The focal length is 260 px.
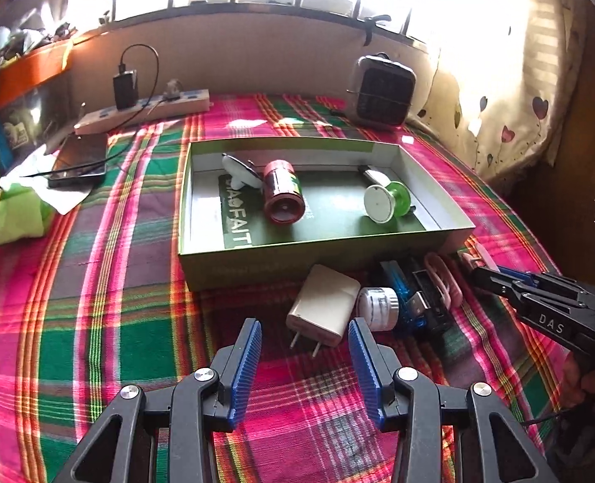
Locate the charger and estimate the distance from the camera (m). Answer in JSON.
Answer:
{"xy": [325, 305], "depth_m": 0.141}

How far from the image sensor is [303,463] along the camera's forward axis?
9.4cm

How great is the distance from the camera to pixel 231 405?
0.066 m

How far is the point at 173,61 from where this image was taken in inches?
16.26

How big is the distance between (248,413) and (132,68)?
646 mm

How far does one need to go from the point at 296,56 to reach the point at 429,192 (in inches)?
17.87

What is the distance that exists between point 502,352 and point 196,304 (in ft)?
0.779

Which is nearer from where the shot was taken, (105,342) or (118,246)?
(105,342)

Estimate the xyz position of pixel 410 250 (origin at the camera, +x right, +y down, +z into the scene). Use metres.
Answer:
(0.088, 0.006, 0.187)

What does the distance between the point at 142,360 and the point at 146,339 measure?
13mm

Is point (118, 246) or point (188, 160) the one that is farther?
point (188, 160)

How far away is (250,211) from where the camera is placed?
0.212 m

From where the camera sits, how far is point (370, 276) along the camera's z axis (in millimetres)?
178

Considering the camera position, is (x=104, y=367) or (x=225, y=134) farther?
(x=225, y=134)

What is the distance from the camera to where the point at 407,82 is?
0.357m

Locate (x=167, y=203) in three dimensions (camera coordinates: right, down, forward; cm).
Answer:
(-11.6, -3.5, 20.9)

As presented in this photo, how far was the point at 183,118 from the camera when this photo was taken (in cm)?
35.3

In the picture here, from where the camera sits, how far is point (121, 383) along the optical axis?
10.5 cm
